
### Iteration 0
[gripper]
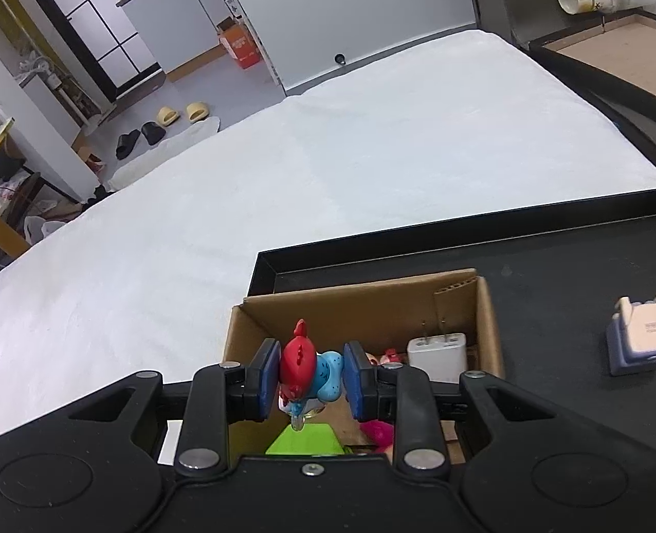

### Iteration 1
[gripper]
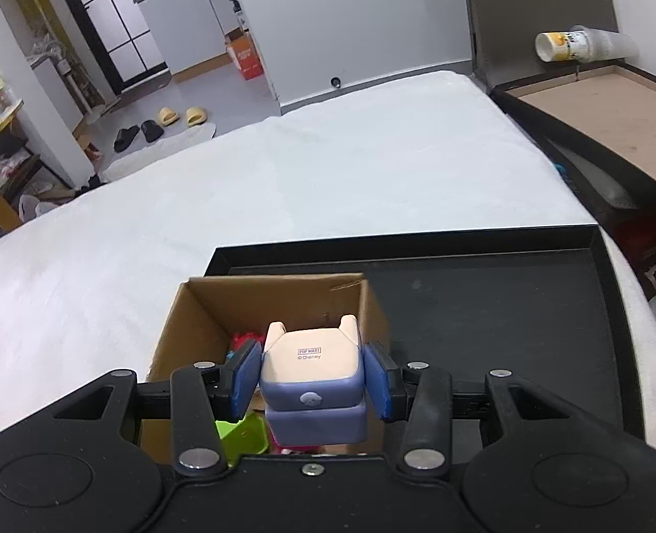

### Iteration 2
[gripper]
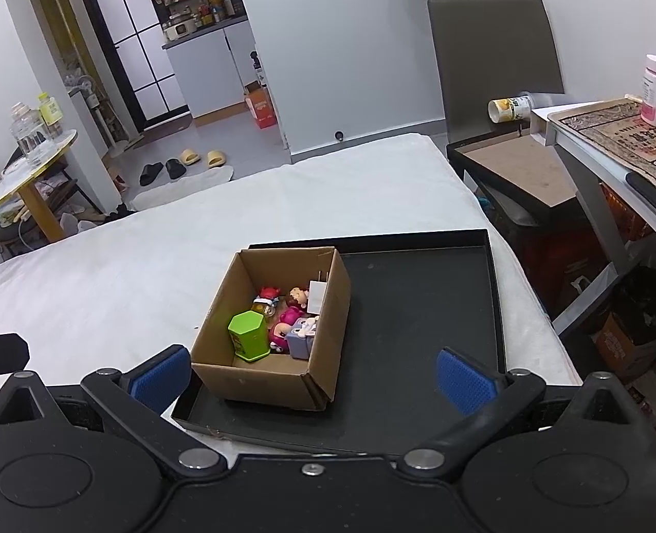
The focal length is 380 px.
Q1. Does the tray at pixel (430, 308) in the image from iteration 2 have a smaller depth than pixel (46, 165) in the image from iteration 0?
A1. Yep.

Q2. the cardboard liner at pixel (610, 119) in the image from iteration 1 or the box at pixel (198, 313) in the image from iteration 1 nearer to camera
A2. box

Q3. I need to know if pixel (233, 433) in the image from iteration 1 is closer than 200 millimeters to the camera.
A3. Nope.

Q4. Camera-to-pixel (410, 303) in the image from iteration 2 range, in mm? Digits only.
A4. 547

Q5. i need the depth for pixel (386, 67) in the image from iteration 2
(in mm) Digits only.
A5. 1676

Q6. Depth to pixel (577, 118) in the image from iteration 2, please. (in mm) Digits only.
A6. 393

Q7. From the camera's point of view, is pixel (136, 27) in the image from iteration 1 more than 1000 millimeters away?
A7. Yep.

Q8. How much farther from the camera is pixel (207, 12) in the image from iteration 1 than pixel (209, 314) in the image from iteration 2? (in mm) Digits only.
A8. 1647

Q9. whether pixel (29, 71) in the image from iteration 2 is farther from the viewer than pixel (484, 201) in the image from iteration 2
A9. Yep.

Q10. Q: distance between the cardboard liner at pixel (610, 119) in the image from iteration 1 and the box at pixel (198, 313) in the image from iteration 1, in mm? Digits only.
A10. 686

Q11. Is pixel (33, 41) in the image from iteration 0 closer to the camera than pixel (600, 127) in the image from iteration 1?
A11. Nope.

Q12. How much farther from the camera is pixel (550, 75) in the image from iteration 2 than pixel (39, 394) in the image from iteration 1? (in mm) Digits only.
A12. 487

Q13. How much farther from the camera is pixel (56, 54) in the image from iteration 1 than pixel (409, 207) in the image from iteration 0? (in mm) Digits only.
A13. 1804

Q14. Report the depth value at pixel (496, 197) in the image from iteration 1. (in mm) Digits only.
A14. 413

